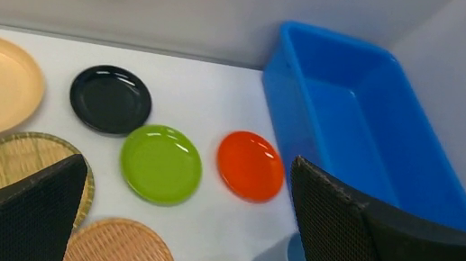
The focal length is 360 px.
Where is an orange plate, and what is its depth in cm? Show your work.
Pixel: (251, 169)
Endpoints: (223, 140), (277, 193)
Span in pixels = √((277 - 223)² + (193 - 140)²) = 76 px
Actual span ≈ 14.7 cm
Depth = focal length × actual span / span in pixels = 360 × 14.7 / 76 = 69.6 cm
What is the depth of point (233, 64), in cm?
86.1
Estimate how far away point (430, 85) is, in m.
0.847
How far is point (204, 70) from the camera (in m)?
0.800
